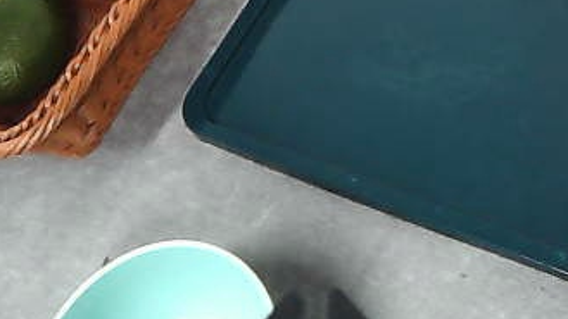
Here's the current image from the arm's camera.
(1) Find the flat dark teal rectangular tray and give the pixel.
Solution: (468, 90)
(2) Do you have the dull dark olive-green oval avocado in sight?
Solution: yes
